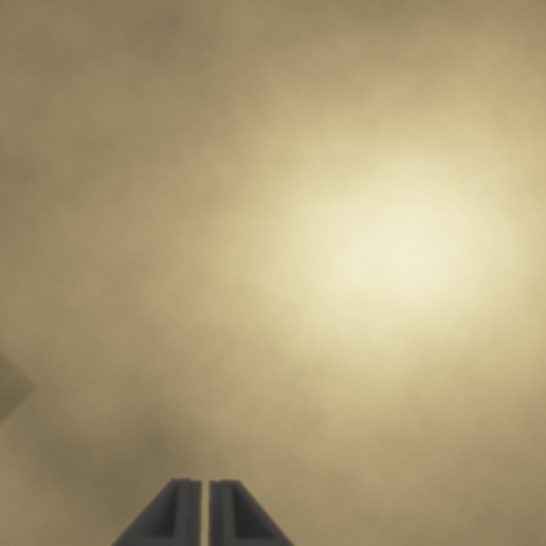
Looking at the image, how far left or right of the fingertips is the spot at pixel (x=411, y=111)? Reply in plain English. Answer: The off-center distance of the spot at pixel (x=411, y=111) from the gripper centerline is 9.8 centimetres right.
Looking at the image, how far left or right of the fingertips is the spot at pixel (x=107, y=78)? Reply in plain English. Answer: The off-center distance of the spot at pixel (x=107, y=78) from the gripper centerline is 4.8 centimetres left.
Looking at the image, how far left or right of the fingertips is the spot at pixel (x=416, y=132)? Reply in plain English. Answer: The off-center distance of the spot at pixel (x=416, y=132) from the gripper centerline is 10.0 centimetres right.
How much reach is still needed along the approach axis to get level with the spot at pixel (x=411, y=111)? Reply in plain English. Answer: Projected onto the approach axis, the distance from the fingertips to the spot at pixel (x=411, y=111) comes to 21.7 centimetres.
How far past the fingertips, in the pointing direction, is the spot at pixel (x=416, y=132)? Reply in plain English. Answer: The along-axis distance from the fingertips to the spot at pixel (x=416, y=132) works out to 21.2 centimetres.
What distance along the pointing axis separates the jaws from the spot at pixel (x=107, y=78)? Reply in plain English. Answer: The along-axis distance from the fingertips to the spot at pixel (x=107, y=78) works out to 20.7 centimetres.
